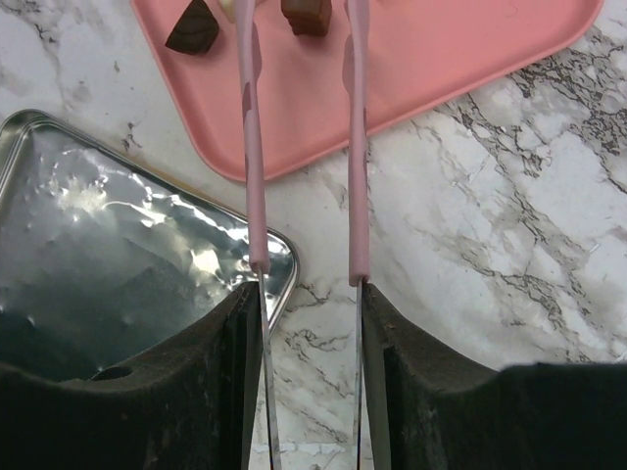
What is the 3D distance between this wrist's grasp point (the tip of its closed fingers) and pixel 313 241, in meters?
0.09

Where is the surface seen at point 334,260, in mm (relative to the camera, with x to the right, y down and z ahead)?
(12, 14, 234)

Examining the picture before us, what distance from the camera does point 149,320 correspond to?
24.4 centimetres

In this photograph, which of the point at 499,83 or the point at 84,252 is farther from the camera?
the point at 84,252

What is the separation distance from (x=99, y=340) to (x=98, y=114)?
0.425 ft

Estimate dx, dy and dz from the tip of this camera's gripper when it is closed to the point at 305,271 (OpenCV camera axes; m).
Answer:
(-0.004, 0.001, 0.087)

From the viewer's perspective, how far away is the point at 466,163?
0.731ft

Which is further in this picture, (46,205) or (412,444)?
(46,205)

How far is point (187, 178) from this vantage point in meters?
0.24

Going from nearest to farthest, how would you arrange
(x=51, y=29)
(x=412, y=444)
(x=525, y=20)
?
(x=412, y=444) < (x=525, y=20) < (x=51, y=29)

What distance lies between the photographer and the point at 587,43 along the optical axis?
8.35 inches

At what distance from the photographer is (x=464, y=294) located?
0.23m

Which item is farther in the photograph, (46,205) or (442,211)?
(46,205)

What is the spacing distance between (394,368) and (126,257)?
20.7 cm

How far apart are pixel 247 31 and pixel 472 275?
0.16 metres

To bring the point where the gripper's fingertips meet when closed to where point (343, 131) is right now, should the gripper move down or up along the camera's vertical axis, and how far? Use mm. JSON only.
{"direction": "up", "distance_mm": 75}

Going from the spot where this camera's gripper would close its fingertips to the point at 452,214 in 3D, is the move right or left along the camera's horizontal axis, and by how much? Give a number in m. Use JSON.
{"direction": "right", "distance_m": 0.075}

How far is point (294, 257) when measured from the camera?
0.754ft

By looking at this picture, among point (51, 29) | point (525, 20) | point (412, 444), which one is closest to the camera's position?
point (412, 444)

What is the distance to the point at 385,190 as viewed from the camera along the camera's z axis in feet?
0.75

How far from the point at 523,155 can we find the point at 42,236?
27.2cm

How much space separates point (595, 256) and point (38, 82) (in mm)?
322

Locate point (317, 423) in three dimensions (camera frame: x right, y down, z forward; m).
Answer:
(0.003, 0.108, 0.242)

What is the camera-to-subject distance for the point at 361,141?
148 millimetres

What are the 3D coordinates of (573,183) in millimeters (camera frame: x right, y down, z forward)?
(137, -27, 218)

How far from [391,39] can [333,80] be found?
36mm

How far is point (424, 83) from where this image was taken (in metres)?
0.22
